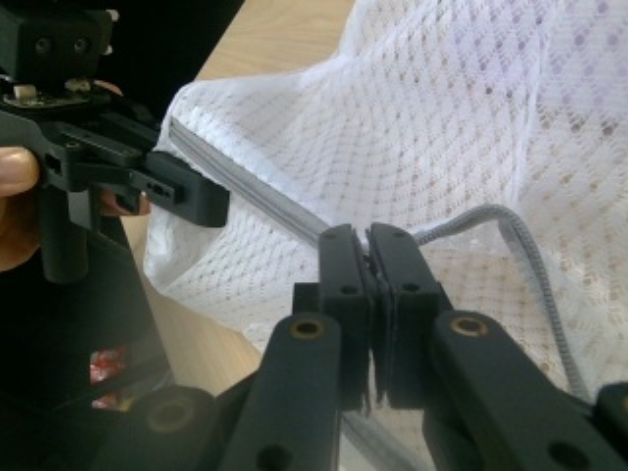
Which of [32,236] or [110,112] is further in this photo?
[32,236]

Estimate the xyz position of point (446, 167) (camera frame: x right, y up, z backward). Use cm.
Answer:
(5.5, 2.8, -17.5)

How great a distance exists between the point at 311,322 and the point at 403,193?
0.123 m

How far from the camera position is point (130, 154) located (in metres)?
0.149

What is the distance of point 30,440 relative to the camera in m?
0.392

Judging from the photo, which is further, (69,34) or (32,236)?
(32,236)

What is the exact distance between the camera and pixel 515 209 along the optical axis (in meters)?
0.144

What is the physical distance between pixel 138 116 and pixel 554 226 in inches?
6.52

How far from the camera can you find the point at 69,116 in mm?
168

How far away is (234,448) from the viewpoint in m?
0.048

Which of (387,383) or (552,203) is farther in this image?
(552,203)

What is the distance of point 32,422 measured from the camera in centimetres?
40.0

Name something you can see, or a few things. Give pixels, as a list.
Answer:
- thin grey braided cord (536, 285)
- grey zipper band (252, 193)

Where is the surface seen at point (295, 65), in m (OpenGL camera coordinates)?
(-0.013, 0.123, -0.309)

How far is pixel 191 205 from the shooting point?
0.153m

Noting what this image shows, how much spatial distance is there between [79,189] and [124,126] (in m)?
0.033

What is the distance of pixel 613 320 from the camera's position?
0.119m

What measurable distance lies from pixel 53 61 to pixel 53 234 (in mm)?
83
